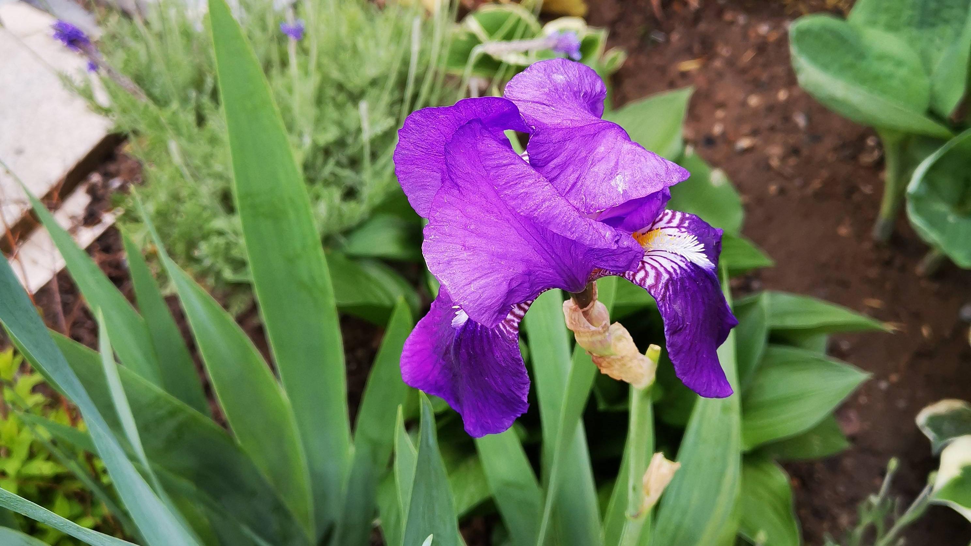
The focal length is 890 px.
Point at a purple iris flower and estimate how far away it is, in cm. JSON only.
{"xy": [546, 237], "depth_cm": 23.7}
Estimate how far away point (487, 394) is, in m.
0.27
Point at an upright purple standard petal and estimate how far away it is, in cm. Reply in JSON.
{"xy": [511, 231], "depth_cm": 23.5}
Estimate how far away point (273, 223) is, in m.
0.37
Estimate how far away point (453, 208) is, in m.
0.23
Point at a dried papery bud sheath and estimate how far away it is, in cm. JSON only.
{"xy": [609, 343], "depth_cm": 25.8}
